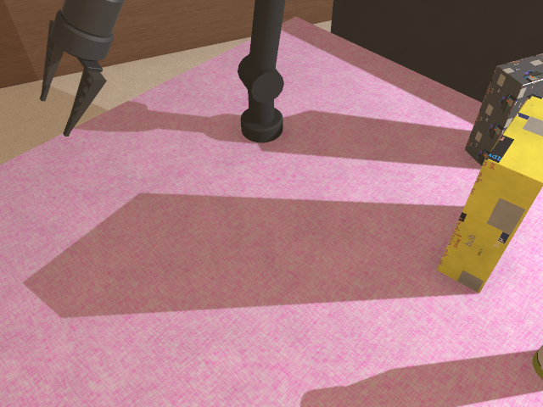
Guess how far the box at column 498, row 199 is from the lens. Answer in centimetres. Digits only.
57.6
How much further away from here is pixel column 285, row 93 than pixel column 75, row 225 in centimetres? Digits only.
23.9
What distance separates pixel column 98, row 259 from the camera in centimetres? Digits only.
74.4
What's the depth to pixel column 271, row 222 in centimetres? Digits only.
78.9
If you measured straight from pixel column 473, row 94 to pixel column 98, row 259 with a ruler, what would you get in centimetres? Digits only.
96.3
